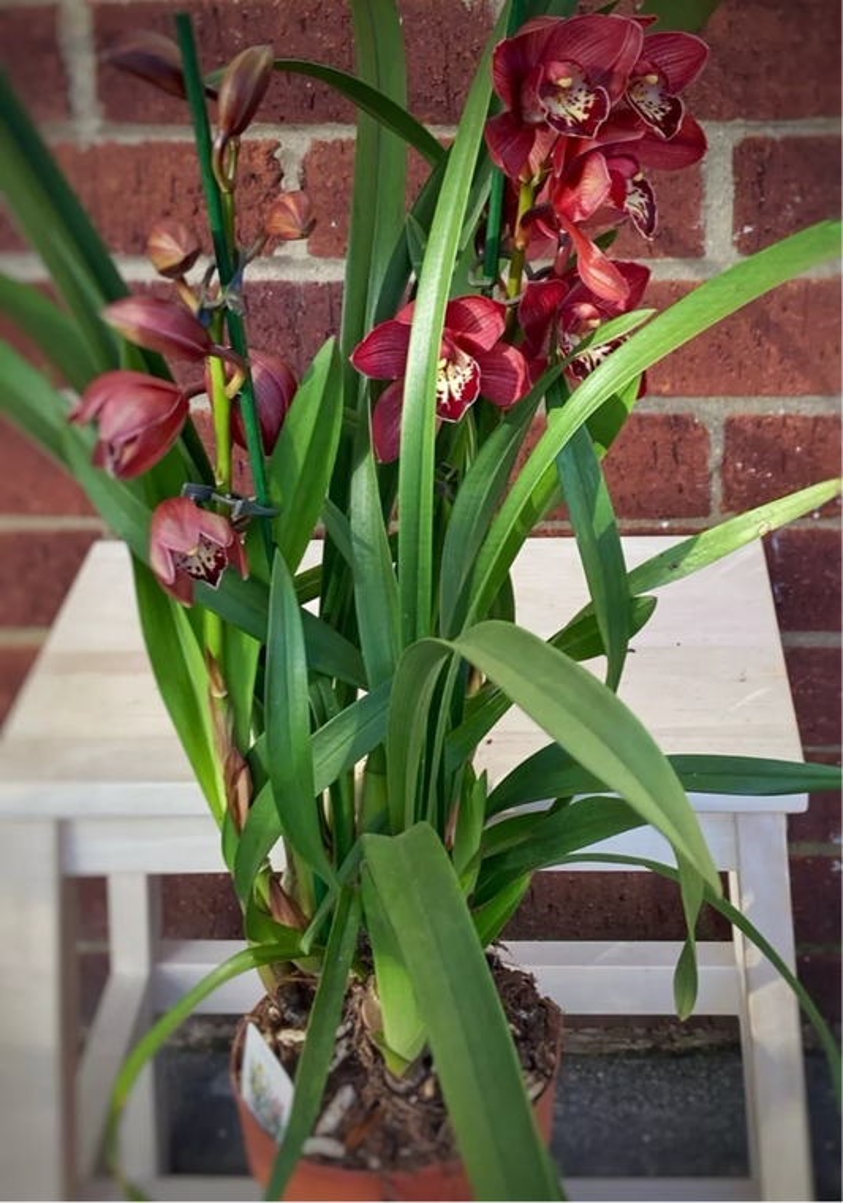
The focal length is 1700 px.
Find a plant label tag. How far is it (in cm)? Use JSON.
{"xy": [264, 1085], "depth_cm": 90.5}
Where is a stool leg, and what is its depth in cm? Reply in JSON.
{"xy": [772, 1017], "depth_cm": 103.5}
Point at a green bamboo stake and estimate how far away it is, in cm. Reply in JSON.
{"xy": [223, 260], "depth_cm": 77.1}
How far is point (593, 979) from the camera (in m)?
1.020
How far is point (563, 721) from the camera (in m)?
0.718
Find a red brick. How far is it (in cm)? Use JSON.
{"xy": [162, 189], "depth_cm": 81.6}
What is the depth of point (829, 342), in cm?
110.8
